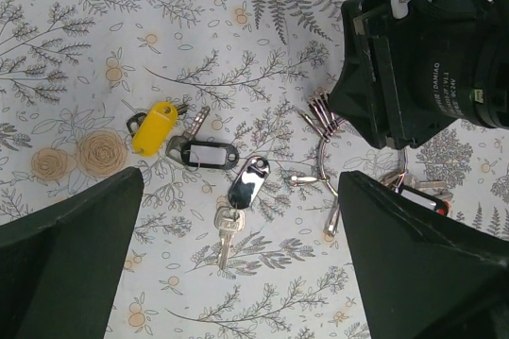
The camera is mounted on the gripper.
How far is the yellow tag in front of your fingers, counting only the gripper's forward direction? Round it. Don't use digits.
Eleven centimetres.
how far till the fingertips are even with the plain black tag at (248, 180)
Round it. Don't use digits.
Nine centimetres.
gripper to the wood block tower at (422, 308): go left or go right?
Can't see any wood block tower.
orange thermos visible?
Nope.
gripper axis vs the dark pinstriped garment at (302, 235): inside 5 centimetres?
Not in the image.
